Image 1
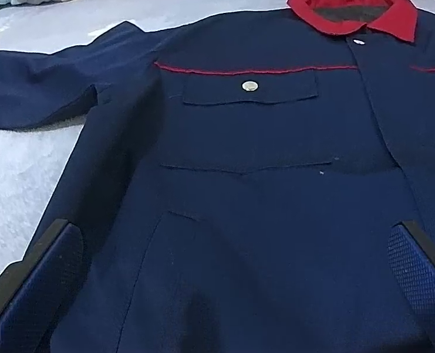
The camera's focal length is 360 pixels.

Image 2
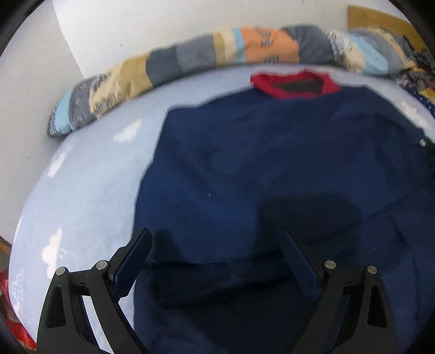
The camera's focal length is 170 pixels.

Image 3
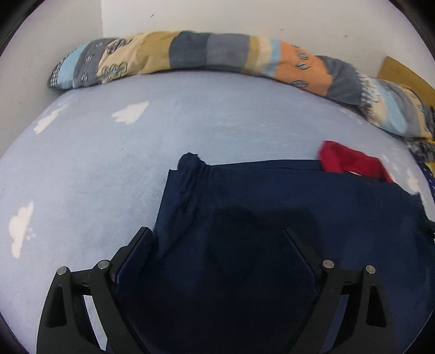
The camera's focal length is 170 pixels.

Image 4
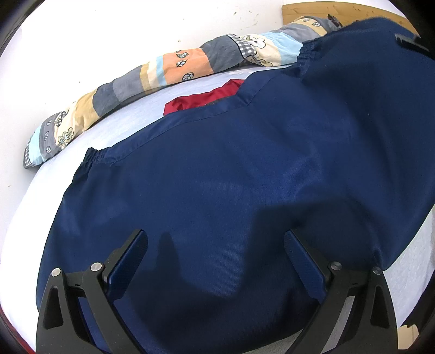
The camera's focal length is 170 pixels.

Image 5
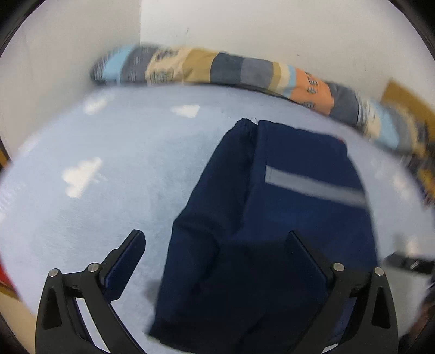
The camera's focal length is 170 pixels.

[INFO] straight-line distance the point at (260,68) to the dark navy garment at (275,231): 598 millimeters
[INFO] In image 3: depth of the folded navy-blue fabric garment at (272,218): 132 millimeters
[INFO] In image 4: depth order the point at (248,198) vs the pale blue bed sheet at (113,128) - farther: the pale blue bed sheet at (113,128)
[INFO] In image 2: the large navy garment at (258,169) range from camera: 141 millimeters
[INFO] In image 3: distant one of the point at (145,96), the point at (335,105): the point at (335,105)
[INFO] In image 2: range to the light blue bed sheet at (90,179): 252 millimeters
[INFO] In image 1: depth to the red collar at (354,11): 441 millimeters
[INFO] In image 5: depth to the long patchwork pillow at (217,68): 526 millimeters
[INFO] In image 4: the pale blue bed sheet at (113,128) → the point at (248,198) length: 461 millimeters
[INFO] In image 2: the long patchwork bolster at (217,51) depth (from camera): 388 millimeters
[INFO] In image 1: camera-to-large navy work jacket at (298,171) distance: 242 millimeters
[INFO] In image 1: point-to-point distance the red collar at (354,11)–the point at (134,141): 364 millimeters
